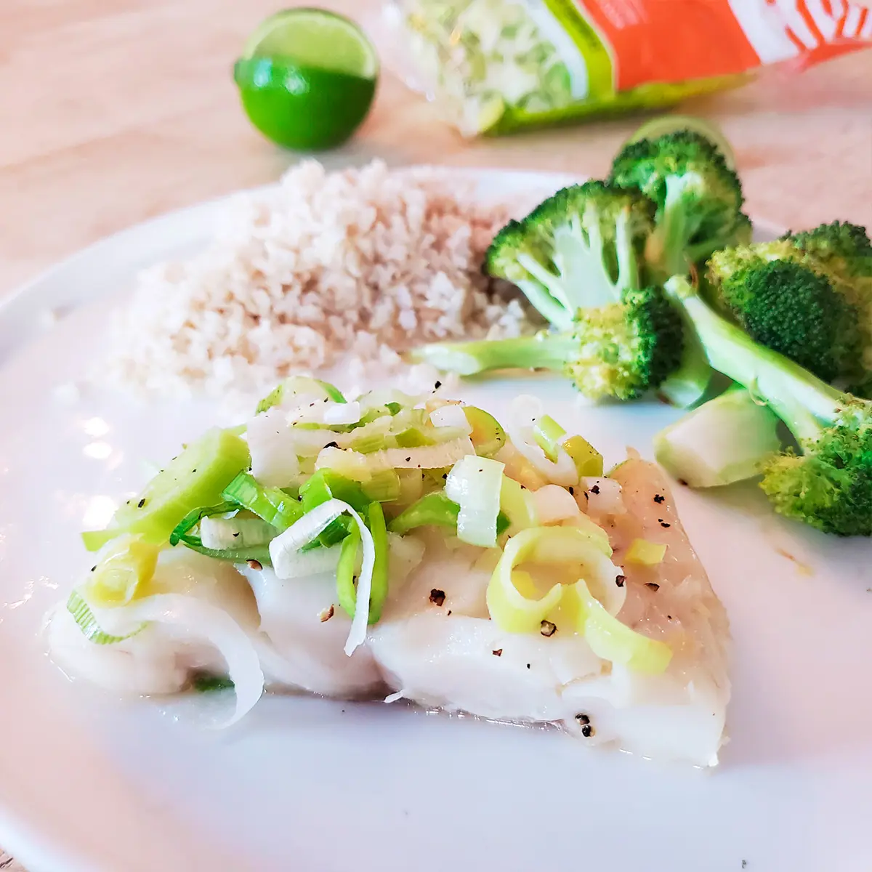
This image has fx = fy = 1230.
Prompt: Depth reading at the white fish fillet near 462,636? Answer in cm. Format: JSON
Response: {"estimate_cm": 21.5}

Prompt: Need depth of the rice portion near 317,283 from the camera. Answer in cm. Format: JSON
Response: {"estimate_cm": 31.2}

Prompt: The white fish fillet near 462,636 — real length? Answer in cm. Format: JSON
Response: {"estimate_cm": 12.0}

